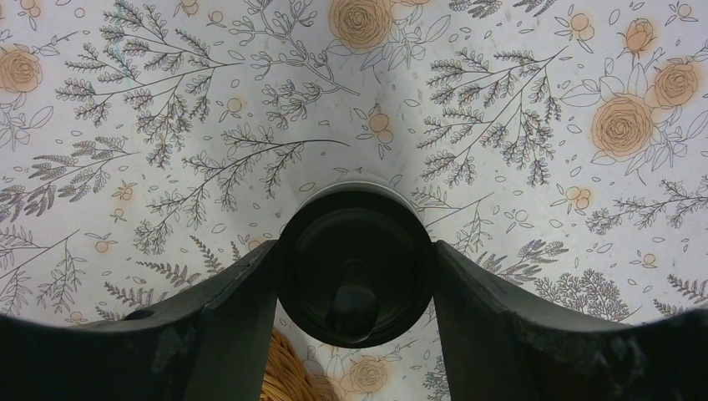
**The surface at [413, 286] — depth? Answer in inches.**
5.2 inches

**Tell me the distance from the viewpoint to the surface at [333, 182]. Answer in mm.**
238 millimeters

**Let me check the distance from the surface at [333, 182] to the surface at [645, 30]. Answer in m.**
0.218 meters

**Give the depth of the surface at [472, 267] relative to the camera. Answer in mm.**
108 millimeters

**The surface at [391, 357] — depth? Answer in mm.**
256 millimeters

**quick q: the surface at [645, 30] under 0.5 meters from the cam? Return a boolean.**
true

